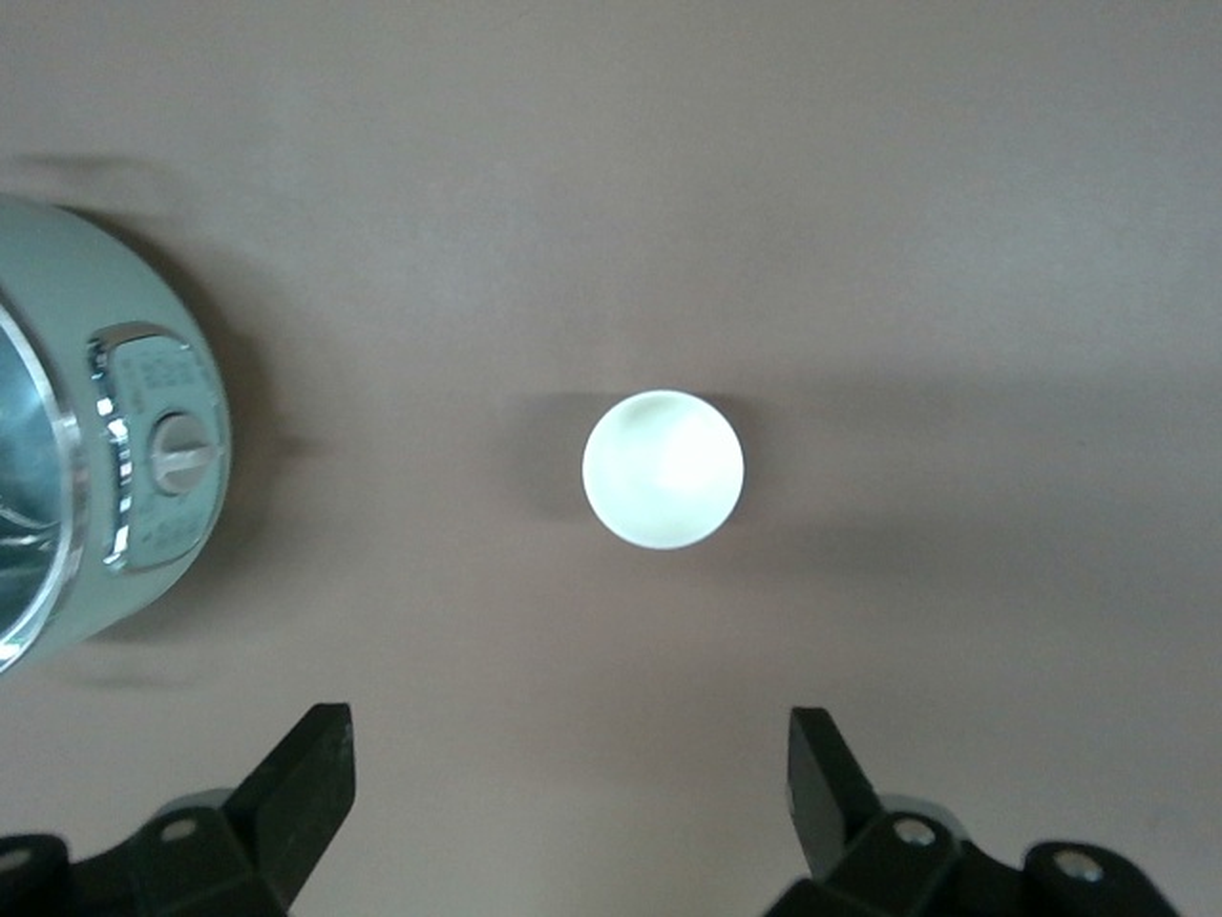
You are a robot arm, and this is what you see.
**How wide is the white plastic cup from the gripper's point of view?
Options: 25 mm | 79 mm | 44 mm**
79 mm

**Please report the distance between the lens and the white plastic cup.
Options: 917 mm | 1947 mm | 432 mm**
432 mm

